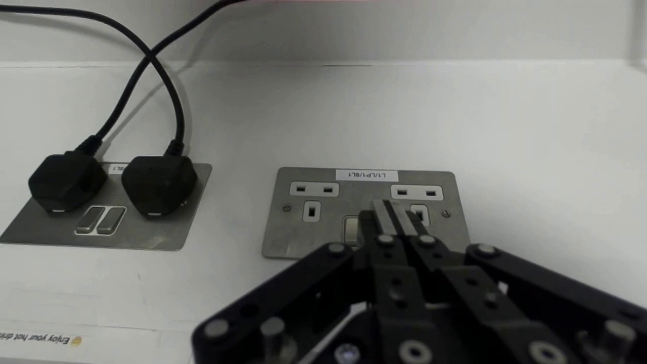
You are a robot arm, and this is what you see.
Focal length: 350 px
depth of the metal plate at <298, 232>
I need it in millimetres. A rough figure will do. Reply in plain English. -> The camera's distance to the metal plate at <298, 232> comes out to 256 mm.
Which one is less deep in the scene, the spot at pixel <111, 277> or the spot at pixel <164, 133>? Reply in plain English. -> Looking at the spot at pixel <111, 277> and the spot at pixel <164, 133>, what sits nearer the lens is the spot at pixel <111, 277>.
Compared with the spot at pixel <20, 180>, is the spot at pixel <236, 258> closer to the camera? (yes/no) -> Yes.
Need the closer of the spot at pixel <587, 21> and the spot at pixel <55, 310> to the camera. Reply in plain English. -> Of the spot at pixel <587, 21> and the spot at pixel <55, 310>, nearest the camera position is the spot at pixel <55, 310>.
Report the depth value at the spot at pixel <204, 294>. I need it in millimetres. A rough figure will do. Reply in plain English. -> In camera coordinates, the spot at pixel <204, 294> has a depth of 230 mm.
Please give distance of the spot at pixel <111, 277> from the metal plate at <298, 232>. I need it in millimetres. A rough figure will do. Reply in plain English. -> A straight line from the spot at pixel <111, 277> to the metal plate at <298, 232> would be 133 mm long.
